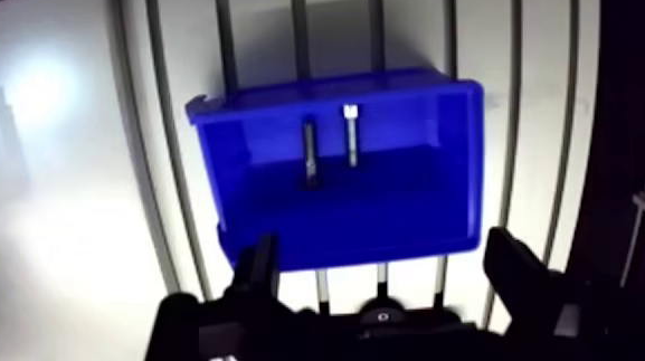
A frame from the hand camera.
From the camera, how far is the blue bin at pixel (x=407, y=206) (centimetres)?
27.7 centimetres.
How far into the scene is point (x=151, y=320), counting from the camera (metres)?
0.353 metres.
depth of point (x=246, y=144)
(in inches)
11.7 inches.
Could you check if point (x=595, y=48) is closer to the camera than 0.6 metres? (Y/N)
Y.
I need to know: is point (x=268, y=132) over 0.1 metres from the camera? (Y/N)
Y.
